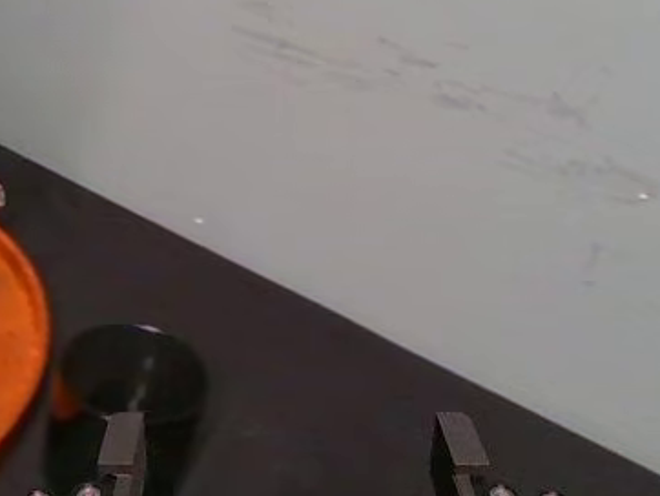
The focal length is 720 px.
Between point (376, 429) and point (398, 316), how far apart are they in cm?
10.9

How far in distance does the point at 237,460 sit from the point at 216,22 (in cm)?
29.0

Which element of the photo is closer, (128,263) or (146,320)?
(146,320)

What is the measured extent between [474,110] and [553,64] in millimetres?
51

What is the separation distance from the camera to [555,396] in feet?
1.60

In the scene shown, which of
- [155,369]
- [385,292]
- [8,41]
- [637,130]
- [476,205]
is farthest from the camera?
[8,41]

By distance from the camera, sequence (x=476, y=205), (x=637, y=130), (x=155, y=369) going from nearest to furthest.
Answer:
1. (x=155, y=369)
2. (x=637, y=130)
3. (x=476, y=205)

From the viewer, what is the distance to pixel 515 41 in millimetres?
420

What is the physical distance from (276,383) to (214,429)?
5.9 cm

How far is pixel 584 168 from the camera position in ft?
1.42

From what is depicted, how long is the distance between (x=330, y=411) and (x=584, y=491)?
0.15 metres

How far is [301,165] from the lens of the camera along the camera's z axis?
1.624 feet

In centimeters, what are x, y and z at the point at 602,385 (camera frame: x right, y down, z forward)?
(17.1, 8.7, 47.4)

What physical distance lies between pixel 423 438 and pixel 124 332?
0.619 ft

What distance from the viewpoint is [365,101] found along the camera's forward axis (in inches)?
18.27

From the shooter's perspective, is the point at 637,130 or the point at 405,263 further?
the point at 405,263

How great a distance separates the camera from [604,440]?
1.593 ft

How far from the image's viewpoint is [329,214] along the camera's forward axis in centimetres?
50.0

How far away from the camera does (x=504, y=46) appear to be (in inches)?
16.69

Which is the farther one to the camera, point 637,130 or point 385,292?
point 385,292

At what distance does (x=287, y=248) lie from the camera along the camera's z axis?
0.52 m

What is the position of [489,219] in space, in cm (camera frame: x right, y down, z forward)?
(9.9, -1.8, 46.3)

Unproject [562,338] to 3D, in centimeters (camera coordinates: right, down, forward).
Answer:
(14.6, 5.7, 47.2)
